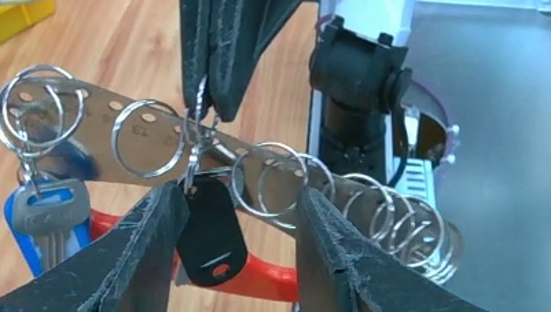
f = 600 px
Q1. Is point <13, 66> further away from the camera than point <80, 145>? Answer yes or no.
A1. Yes.

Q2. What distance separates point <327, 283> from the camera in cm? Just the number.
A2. 9.7

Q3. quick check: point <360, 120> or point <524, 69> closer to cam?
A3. point <360, 120>

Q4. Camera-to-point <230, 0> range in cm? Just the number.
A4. 16.0

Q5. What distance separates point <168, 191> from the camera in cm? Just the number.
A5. 14.1

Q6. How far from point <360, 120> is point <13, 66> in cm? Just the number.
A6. 43.9

